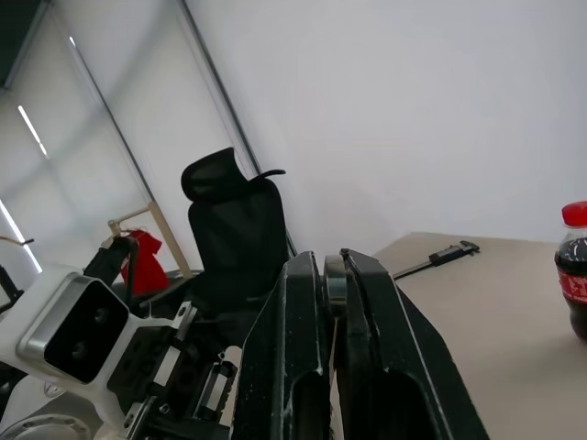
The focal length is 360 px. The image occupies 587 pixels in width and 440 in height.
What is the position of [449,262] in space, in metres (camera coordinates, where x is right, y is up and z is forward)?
(0.288, -0.078, 0.644)

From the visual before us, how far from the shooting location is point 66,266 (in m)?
0.176

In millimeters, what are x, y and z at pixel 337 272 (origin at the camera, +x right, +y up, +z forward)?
(11, -12, 79)

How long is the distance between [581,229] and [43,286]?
16.43 inches

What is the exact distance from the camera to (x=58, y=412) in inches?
9.05

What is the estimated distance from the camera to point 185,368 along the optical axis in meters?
0.199

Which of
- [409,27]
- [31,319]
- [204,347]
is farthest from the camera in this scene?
[409,27]

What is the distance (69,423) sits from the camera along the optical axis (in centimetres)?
22.8

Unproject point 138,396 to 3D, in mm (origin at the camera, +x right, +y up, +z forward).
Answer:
(-78, -92, 185)

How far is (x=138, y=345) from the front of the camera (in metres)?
0.197

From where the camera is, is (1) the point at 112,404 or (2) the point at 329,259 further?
(1) the point at 112,404

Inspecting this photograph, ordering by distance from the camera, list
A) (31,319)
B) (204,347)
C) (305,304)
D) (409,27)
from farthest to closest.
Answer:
1. (409,27)
2. (204,347)
3. (31,319)
4. (305,304)

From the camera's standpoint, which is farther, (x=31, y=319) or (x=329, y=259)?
(x=31, y=319)

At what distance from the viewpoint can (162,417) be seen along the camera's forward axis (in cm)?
18.3

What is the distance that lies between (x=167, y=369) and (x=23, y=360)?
2.62 inches

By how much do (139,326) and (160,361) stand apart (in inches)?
0.94

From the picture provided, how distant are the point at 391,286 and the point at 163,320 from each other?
0.172 meters

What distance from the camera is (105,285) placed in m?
0.181

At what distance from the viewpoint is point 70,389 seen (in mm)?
175

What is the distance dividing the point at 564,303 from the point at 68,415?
512 millimetres

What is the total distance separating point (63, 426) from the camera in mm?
227
